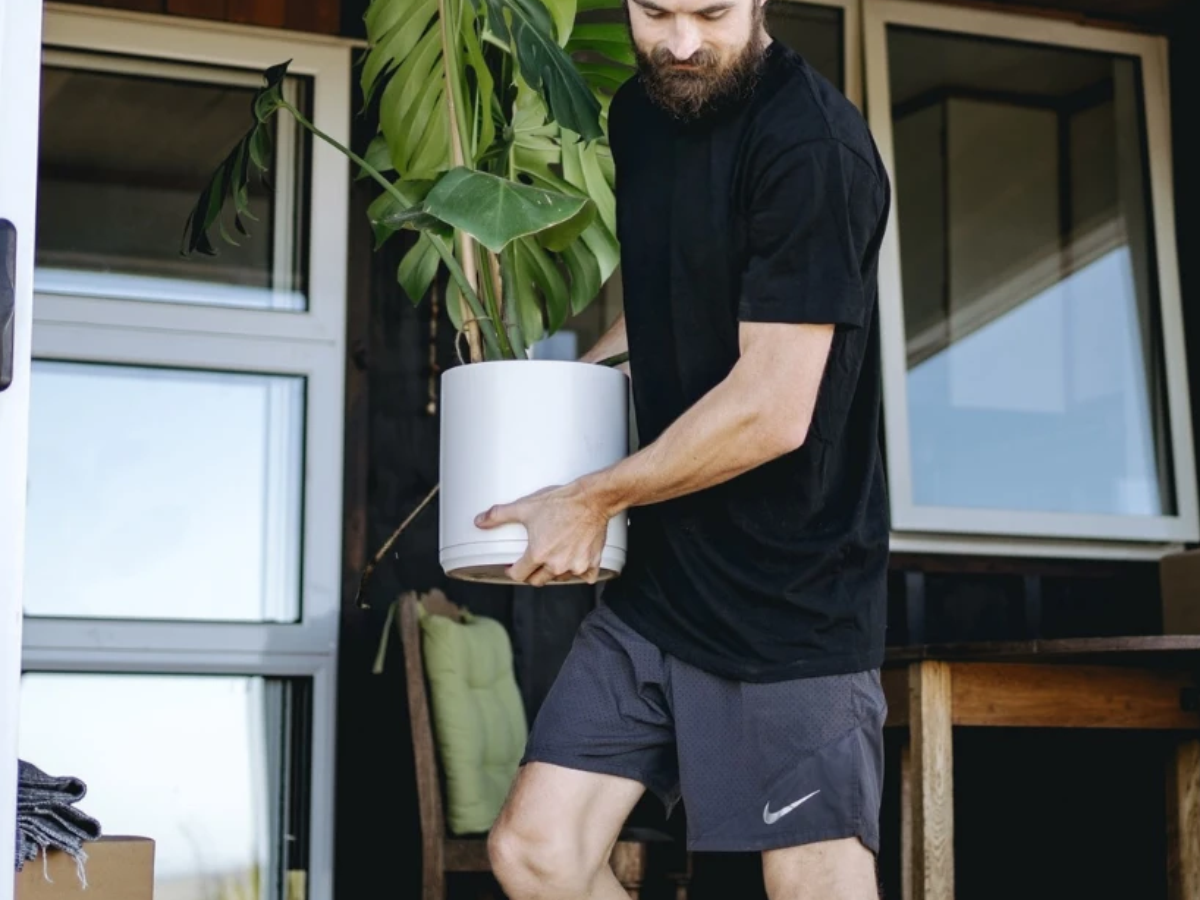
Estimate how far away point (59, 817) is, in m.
3.119
